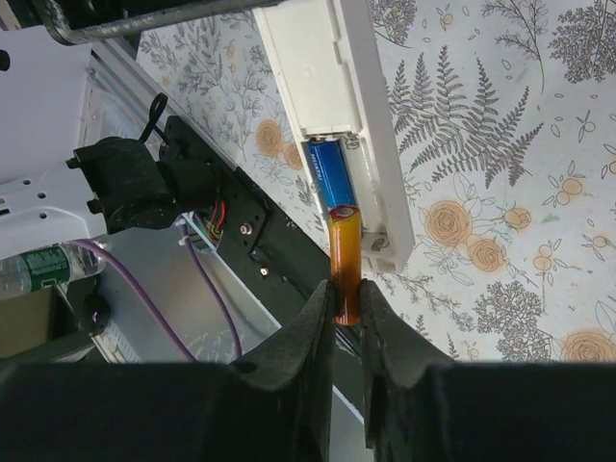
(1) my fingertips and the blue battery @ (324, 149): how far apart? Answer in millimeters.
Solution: 49 mm
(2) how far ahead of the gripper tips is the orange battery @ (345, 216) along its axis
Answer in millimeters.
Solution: 14 mm
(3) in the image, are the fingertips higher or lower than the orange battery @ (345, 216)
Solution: lower
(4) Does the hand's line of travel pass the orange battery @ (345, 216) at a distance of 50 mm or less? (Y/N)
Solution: Y
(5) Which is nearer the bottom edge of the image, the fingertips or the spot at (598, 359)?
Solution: the spot at (598, 359)
